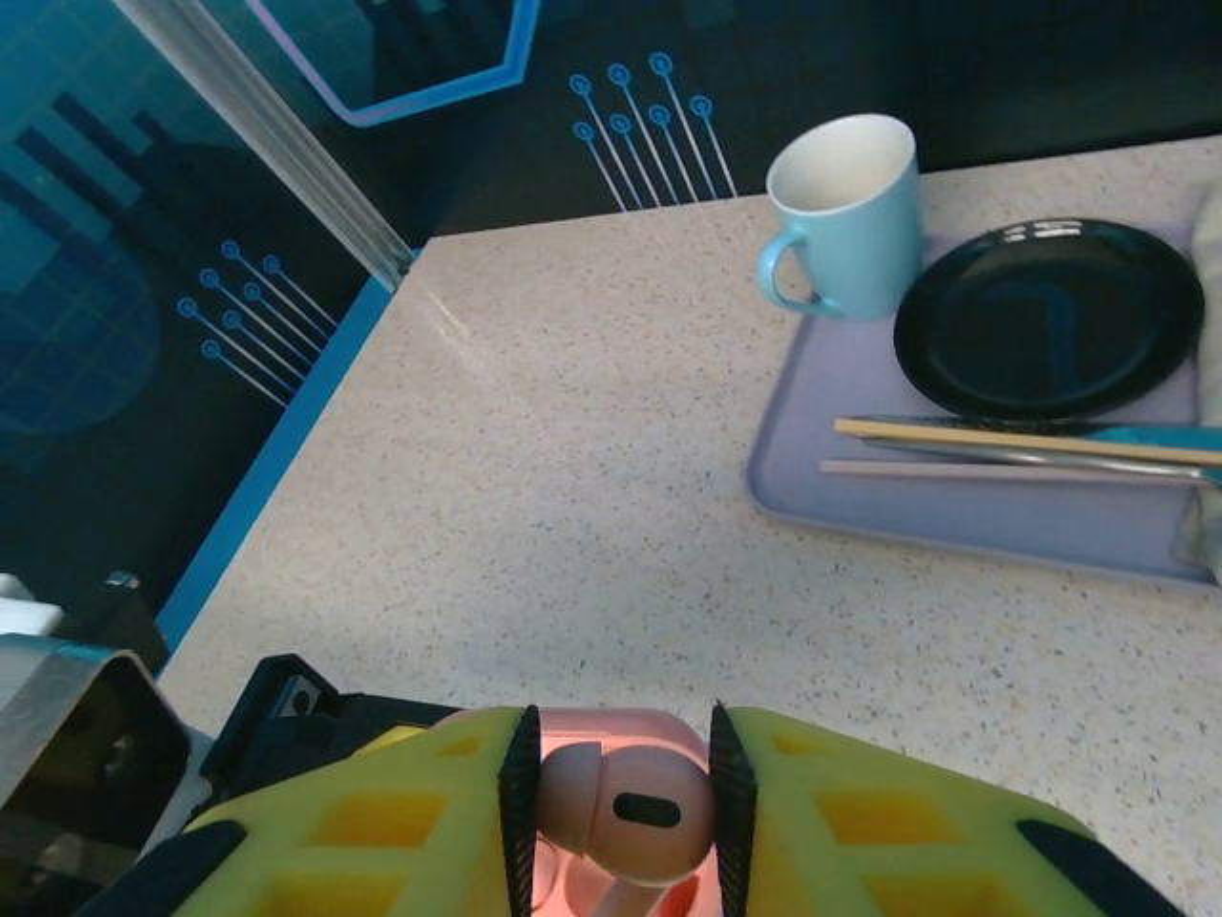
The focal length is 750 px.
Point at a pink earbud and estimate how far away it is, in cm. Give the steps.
Position in the image: (631, 810)
Opposite edges: (539, 830), (713, 830)
Apparent size = 713 - 539 = 174 px
Actual size ≈ 2.0 cm
Distance from the camera = focal length * actual size / apparent size = 750 * 2.0 / 174 = 8.6 cm
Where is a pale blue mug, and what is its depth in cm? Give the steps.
Position in the image: (842, 182)
Opposite edges: (839, 119), (839, 316)
Apparent size = 316 - 119 = 197 px
Actual size ≈ 11.7 cm
Distance from the camera = focal length * actual size / apparent size = 750 * 11.7 / 197 = 44.5 cm
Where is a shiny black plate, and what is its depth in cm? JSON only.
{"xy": [1051, 319], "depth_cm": 41.3}
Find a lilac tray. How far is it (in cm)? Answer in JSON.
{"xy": [1114, 530], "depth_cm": 35.2}
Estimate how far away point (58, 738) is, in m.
0.115
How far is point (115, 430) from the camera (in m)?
0.652
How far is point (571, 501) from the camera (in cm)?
52.2
